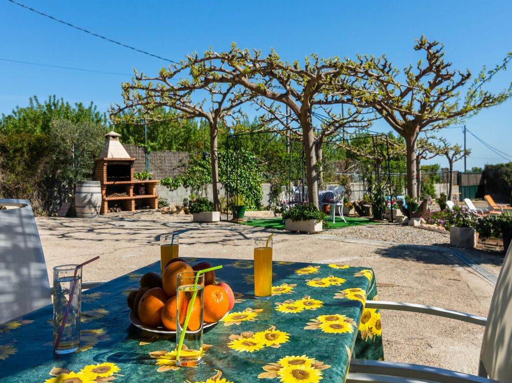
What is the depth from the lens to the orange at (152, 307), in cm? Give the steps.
Edges: (158, 287), (149, 326)
True size across the view ≈ 10.5 cm
Size in the image = sqrt((158 - 149)^2 + (326 - 287)^2) = 40 px
Focal length ≈ 390 px
Distance from the camera = focal length * true size / size in the image = 390 * 10.5 / 40 = 102.4 cm
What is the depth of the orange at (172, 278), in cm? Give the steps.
Edges: (186, 262), (165, 293)
True size across the view ≈ 9.9 cm
Size in the image = sqrt((186 - 165)^2 + (293 - 262)^2) = 37 px
Distance from the camera = focal length * true size / size in the image = 390 * 9.9 / 37 = 104.4 cm
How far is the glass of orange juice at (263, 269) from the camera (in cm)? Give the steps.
Edges: (263, 237), (262, 297)
True size across the view ≈ 20.9 cm
Size in the image = sqrt((263 - 262)^2 + (297 - 237)^2) = 60 px
Distance from the camera = focal length * true size / size in the image = 390 * 20.9 / 60 = 135.8 cm
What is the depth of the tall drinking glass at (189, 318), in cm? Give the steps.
Edges: (190, 271), (189, 366)
True size across the view ≈ 21.8 cm
Size in the image = sqrt((190 - 189)^2 + (366 - 271)^2) = 95 px
Distance from the camera = focal length * true size / size in the image = 390 * 21.8 / 95 = 89.5 cm
